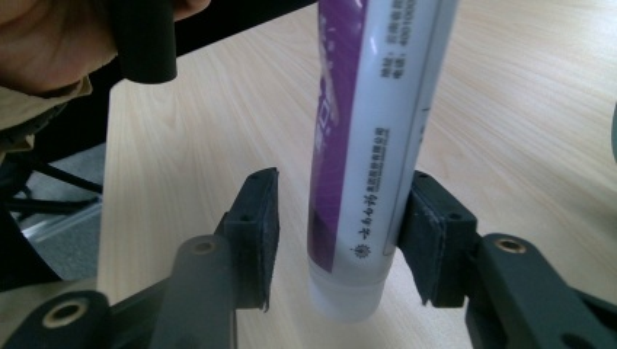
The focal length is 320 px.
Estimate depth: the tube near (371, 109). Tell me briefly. About 66 mm from the camera.
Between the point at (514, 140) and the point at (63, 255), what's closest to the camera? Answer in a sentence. The point at (514, 140) is closest.
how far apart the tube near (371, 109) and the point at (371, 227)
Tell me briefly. Around 31 mm, point to point.
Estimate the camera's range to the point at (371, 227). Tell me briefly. 80 mm.
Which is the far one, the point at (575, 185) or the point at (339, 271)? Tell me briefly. The point at (575, 185), by depth.
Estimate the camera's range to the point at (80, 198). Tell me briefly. About 1305 mm.
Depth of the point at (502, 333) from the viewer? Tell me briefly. Maybe 62 mm.
